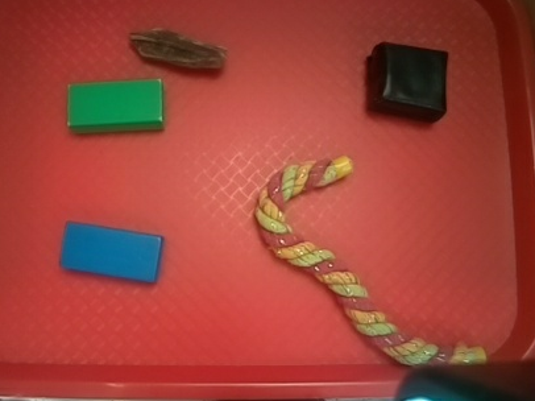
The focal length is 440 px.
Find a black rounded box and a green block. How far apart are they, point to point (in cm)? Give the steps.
Black rounded box: pixel (409, 78), depth: about 25.3 cm
Green block: pixel (116, 106), depth: about 26.0 cm
Difference across the image: about 17.6 cm
Depth difference = 26.0 - 25.3 = 0.7 cm
Total distance = sqrt(difference across the image^2 + depth difference^2) = sqrt(17.6^2 + 0.7^2) = 17.6 cm
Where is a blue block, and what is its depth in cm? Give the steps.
Pixel: (113, 252)
Edge pixels: (62, 244), (159, 261)
Size in pixels = sqrt((159 - 62)^2 + (261 - 244)^2) = 98 px
True size: about 5.9 cm
Depth = focal length * true size / size in pixels = 440 * 5.9 / 98 = 26.5 cm
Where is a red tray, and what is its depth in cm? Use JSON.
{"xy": [224, 342], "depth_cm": 26.1}
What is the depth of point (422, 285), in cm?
26.2
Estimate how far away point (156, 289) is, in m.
0.26
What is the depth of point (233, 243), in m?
0.26
